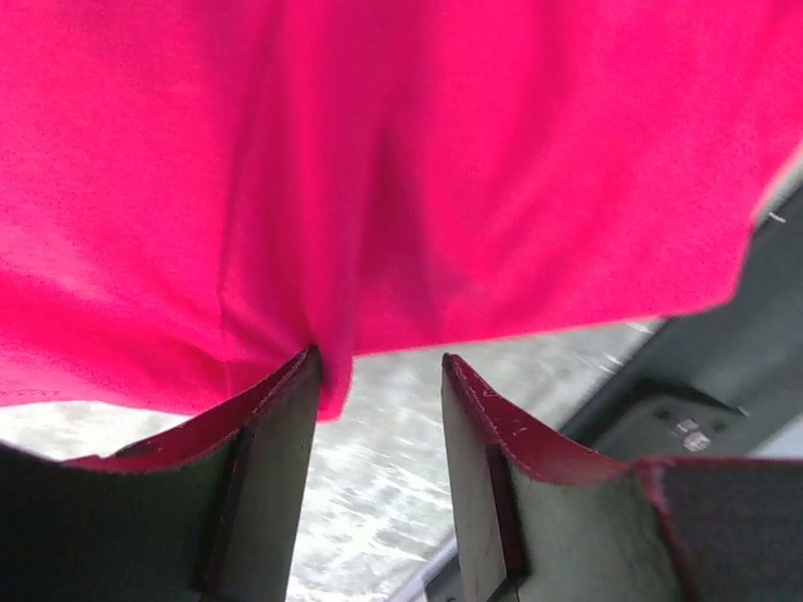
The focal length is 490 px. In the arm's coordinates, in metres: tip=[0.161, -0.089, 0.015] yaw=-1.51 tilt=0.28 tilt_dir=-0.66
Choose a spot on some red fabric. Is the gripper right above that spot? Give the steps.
Red fabric: pixel (244, 181)
Spot straight below the gripper: (375, 340)
Gap right in the image ≈ -0.032 m
Gap up in the image ≈ 0.052 m
Image right, in the arm's axes = (cos(yaw), sin(yaw)) = (cos(-1.51), sin(-1.51)) = (0.061, -0.998)
Image up, in the arm's axes = (-sin(yaw), cos(yaw)) = (0.998, 0.061)
Move = gap right × image right + gap up × image up = -0.032 × (0.061, -0.998) + 0.052 × (0.998, 0.061) = (0.050, 0.035) m
New position = tip + move = (0.161, -0.089) + (0.050, 0.035) = (0.211, -0.054) m
Length of the move = √(0.050² + 0.035²) = 0.061 m
Lined up (within 0.02 m)? 0.061 ≥ 0.02, so no
